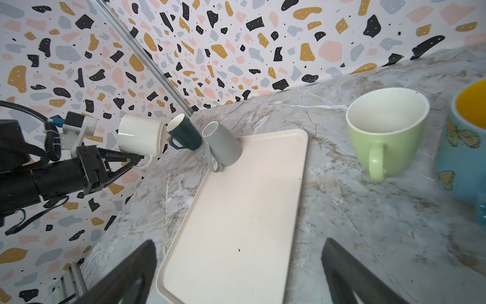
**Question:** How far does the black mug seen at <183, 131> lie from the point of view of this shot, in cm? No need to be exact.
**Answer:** 57 centimetres

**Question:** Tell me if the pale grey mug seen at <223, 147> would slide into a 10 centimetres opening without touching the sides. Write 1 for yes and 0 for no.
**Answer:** 1

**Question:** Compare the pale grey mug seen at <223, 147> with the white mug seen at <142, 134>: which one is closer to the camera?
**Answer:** The white mug

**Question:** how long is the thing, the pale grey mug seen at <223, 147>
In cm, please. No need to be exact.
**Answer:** 12 centimetres

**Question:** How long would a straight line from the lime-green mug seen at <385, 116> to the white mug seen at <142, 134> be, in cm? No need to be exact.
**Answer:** 44 centimetres

